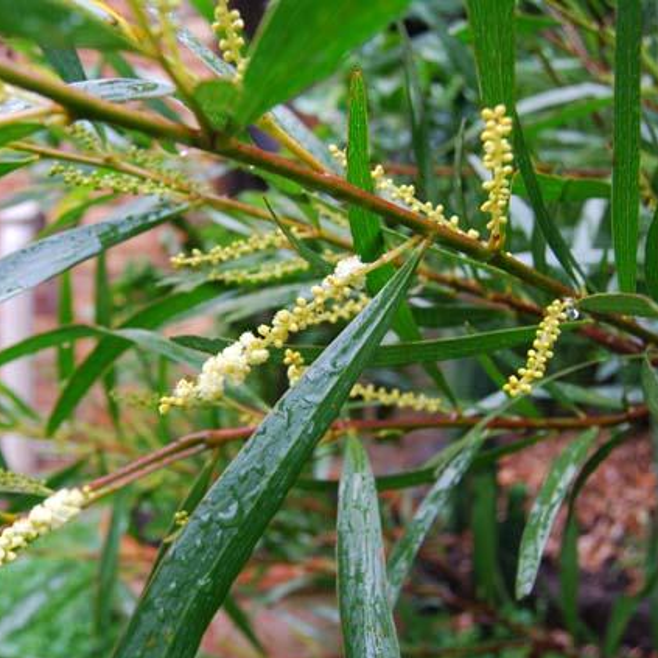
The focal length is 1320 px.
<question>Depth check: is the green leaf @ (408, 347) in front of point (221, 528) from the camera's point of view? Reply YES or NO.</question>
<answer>NO</answer>
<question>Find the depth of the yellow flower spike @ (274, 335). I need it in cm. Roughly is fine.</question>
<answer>about 32 cm</answer>
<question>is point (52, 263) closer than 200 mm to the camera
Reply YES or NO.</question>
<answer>NO</answer>
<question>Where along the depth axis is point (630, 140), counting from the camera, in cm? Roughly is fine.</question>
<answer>about 36 cm</answer>
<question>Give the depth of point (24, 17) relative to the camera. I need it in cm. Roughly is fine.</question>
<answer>about 26 cm</answer>
